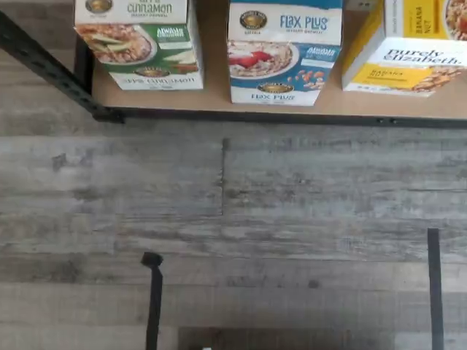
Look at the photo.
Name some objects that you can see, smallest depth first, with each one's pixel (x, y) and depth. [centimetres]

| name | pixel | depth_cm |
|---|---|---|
| blue white oatmeal box | [280, 52] | 49.7 |
| yellow white cereal box | [410, 47] | 49.8 |
| green white oatmeal box | [143, 44] | 51.6 |
| shelf with black frame | [446, 109] | 67.2 |
| black tape strip | [434, 257] | 72.4 |
| black tape strip | [153, 261] | 73.5 |

